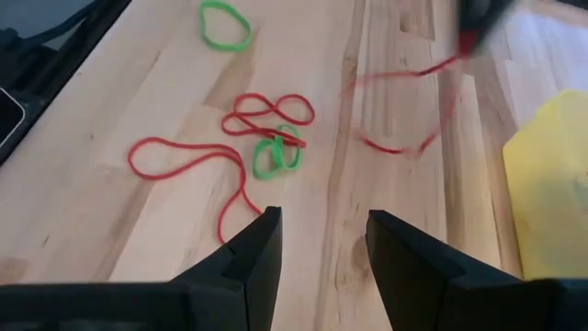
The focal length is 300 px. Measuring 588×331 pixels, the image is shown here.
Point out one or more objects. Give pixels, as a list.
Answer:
- separate green ring (226,24)
- small green band (275,157)

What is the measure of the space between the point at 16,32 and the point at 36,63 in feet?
0.086

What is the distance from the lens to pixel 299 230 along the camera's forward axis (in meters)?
0.209

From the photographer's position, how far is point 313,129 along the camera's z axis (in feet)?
0.829

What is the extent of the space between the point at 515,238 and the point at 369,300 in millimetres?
140

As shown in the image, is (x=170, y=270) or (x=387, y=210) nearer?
(x=170, y=270)

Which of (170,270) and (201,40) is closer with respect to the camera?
(170,270)

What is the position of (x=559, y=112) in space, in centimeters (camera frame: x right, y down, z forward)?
(19.9, -4.1, 22.6)

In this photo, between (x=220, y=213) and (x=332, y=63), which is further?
(x=332, y=63)

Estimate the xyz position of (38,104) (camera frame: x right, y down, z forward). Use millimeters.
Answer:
(-190, -45, 214)

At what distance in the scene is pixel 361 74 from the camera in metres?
0.295

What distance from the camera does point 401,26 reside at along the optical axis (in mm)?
344

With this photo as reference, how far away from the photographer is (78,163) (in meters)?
0.202

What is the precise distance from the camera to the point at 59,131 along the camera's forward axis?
0.210 metres

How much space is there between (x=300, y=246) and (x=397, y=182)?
9.7cm

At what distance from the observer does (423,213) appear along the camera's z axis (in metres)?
0.235

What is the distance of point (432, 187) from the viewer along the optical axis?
0.814ft

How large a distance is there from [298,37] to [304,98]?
0.081m
